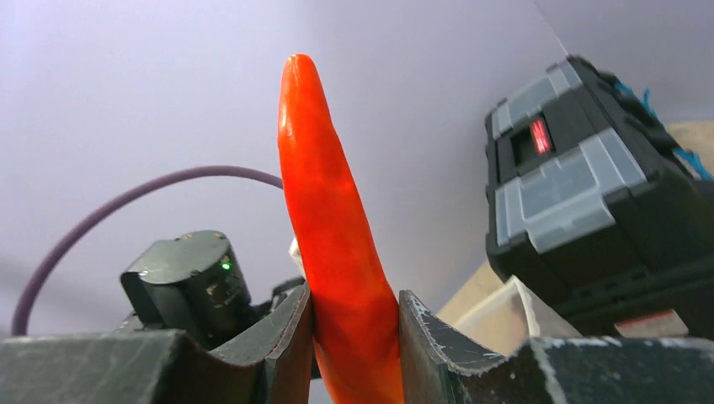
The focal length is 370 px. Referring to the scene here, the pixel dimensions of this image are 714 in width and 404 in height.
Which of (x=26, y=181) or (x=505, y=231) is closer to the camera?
(x=505, y=231)

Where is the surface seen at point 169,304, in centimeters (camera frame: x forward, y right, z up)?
(21.7, -11.6, -5.8)

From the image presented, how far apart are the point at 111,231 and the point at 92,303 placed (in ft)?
0.413

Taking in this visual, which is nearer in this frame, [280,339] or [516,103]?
[280,339]

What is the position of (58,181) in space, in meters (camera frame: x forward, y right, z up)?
(0.547, -0.462, 0.038)

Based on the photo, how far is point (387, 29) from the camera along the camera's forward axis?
0.622 meters

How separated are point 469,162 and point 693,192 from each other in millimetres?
417

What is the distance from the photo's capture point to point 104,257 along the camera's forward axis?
0.585 metres

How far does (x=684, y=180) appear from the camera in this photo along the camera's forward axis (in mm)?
293

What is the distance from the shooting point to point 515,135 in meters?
0.537

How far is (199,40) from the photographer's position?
55.9 cm

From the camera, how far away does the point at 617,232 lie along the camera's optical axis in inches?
12.46

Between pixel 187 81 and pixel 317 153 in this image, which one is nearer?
pixel 317 153

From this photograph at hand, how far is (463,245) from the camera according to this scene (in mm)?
728

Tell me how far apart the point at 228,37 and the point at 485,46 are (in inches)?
17.60

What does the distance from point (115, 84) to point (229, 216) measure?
259mm

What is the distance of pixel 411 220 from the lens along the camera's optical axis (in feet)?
2.274

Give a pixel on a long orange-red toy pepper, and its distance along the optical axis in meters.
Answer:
[333, 211], 0.120 meters
